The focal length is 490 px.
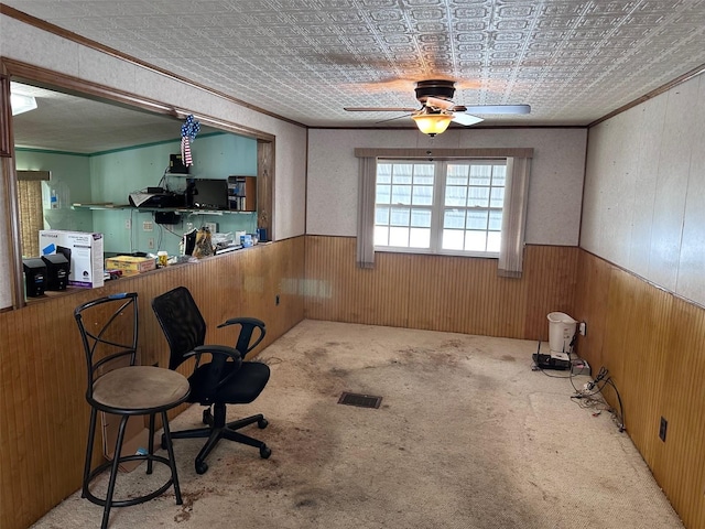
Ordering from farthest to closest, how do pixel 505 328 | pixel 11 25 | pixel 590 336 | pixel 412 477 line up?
pixel 505 328
pixel 590 336
pixel 412 477
pixel 11 25

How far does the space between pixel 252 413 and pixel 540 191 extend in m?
3.86

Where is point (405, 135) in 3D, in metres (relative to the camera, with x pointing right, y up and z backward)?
(0.62, 1.50, -5.69)

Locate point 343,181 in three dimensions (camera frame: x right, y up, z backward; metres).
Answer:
(-0.11, 1.01, -5.95)

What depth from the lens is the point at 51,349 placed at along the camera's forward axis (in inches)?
95.0

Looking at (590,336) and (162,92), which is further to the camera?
(590,336)

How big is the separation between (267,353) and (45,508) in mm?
2590

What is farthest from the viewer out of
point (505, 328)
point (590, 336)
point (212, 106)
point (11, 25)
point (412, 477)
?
point (505, 328)

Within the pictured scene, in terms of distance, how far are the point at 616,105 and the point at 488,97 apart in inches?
40.8

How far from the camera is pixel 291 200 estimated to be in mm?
5617

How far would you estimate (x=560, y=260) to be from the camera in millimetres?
5426

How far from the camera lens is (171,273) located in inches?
134

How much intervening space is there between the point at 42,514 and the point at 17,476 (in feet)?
1.00

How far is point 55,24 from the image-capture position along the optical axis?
7.50 ft

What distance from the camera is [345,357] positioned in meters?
4.86

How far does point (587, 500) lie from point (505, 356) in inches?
94.2

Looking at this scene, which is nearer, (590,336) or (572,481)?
(572,481)

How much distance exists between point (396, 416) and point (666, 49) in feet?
9.12

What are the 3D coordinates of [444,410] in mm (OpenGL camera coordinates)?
(702, -1113, -3734)

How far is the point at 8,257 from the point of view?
2.18 m

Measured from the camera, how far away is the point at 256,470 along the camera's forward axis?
2.88 meters

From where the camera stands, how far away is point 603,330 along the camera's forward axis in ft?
13.8
